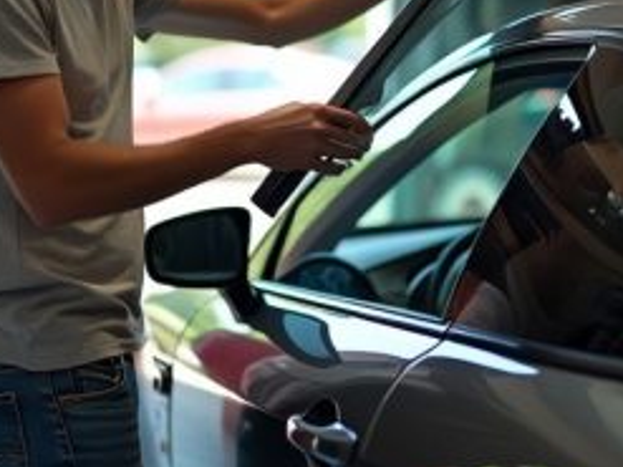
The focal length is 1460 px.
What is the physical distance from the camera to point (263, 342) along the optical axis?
1879mm

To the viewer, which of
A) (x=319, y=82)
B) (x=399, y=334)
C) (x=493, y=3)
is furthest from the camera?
(x=319, y=82)

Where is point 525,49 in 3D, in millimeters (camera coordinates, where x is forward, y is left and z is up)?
(1570, -233, 200)

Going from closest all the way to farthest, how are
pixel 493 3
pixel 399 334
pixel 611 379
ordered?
pixel 611 379, pixel 399 334, pixel 493 3

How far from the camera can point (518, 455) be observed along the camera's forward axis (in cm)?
124

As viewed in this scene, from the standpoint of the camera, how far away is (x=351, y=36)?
622 inches

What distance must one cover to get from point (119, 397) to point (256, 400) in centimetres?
16

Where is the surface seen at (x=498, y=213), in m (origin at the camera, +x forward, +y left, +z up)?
(1.47, -0.19, 0.02)

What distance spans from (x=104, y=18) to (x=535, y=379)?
87 cm

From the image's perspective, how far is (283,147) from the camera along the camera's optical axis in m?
1.63

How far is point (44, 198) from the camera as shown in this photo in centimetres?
163

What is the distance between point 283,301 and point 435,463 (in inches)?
24.8

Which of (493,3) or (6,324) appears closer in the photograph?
(6,324)

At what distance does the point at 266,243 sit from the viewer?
2203 mm

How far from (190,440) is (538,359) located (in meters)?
0.89

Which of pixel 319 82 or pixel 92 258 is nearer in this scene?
pixel 92 258

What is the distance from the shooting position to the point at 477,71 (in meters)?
1.73

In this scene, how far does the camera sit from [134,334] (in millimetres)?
1860

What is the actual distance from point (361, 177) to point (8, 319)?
0.56 metres

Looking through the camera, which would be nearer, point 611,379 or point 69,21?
point 611,379

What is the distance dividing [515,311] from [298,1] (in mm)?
993

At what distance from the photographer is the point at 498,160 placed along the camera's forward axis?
23.1 ft

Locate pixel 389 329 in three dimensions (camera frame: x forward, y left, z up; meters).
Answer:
(1.58, -0.08, -0.10)
